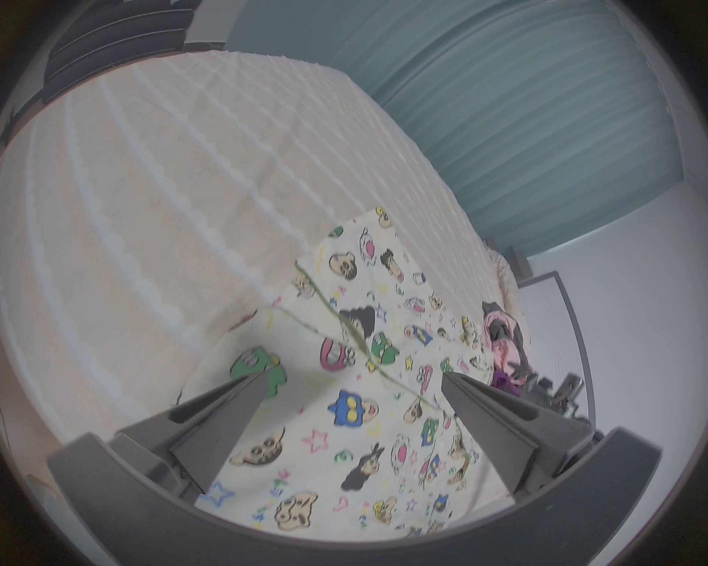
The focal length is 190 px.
**Looking at this photo, would you say point (432, 239) is nearer to the camera than point (187, 225)? True or false?**
False.

**Which sits in front relative to the camera, point (427, 299) or point (257, 349)? Use a full sentence.**
The nearer to the camera, of point (427, 299) and point (257, 349), is point (257, 349).

**Which is the closer of the two, point (220, 348) or point (285, 209)? Use a full sentence.**
The nearer to the camera, of point (220, 348) and point (285, 209), is point (220, 348).

**the depth at point (447, 188), in cm? Roughly is fine. Use a full sentence.**
The image puts point (447, 188) at a depth of 97 centimeters.

**In the actual world, point (285, 209) is how far from point (447, 188), in cm? Roughly is fine. Use a full sentence.**
The vector from point (285, 209) to point (447, 188) has a length of 107 centimeters.

